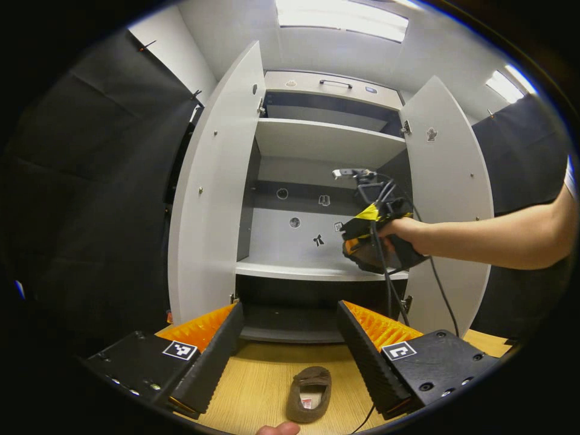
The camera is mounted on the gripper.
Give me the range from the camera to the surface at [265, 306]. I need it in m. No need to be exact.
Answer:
Maybe 0.62 m.
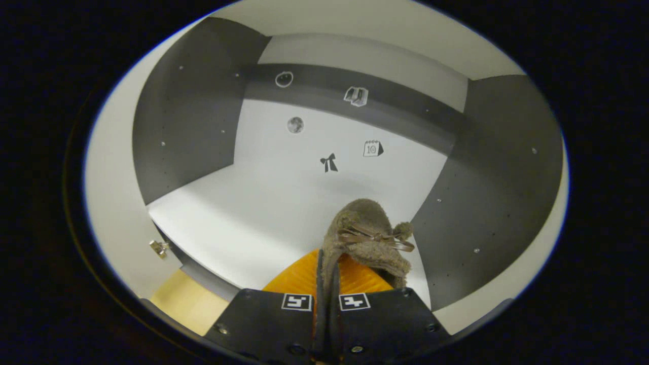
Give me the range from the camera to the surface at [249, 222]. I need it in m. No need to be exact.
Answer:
Maybe 0.24 m.
